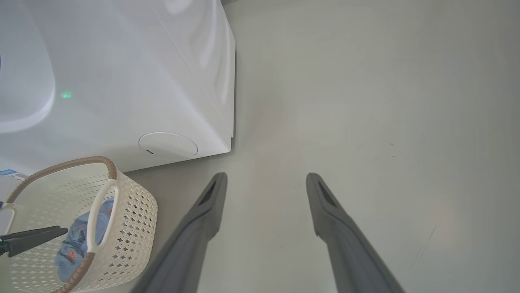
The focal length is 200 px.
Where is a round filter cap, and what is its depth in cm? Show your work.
Pixel: (167, 145)
Edges: (142, 136), (194, 156)
Apparent span = sqrt((194 - 142)**2 + (156 - 136)**2) = 56 px
Actual span ~ 10.8 cm
Distance from the camera = focal length * actual span / apparent span = 200 * 10.8 / 56 = 38.6 cm
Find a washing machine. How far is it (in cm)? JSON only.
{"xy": [121, 81], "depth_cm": 24.5}
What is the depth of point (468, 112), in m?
0.34
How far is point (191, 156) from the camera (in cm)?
42.2
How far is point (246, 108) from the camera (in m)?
0.49
